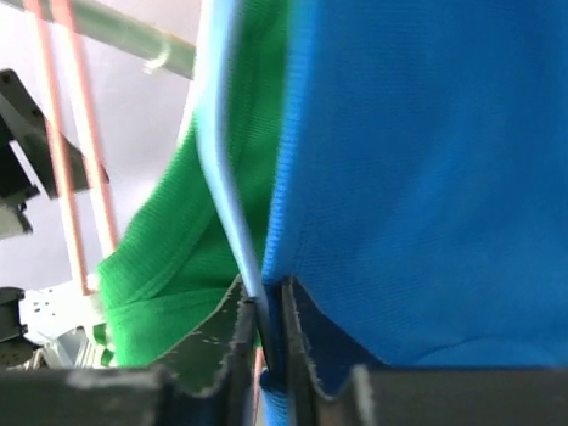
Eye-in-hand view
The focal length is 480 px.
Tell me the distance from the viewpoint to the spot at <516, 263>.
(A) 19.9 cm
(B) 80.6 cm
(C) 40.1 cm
A
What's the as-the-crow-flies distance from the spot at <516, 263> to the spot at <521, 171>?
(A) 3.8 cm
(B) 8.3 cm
A
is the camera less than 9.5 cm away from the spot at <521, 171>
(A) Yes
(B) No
B
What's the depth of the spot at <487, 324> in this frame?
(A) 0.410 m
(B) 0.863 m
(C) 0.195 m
C
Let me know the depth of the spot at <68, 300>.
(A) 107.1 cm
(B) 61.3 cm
B
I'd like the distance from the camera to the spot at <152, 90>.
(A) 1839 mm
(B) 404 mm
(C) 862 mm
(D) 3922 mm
C
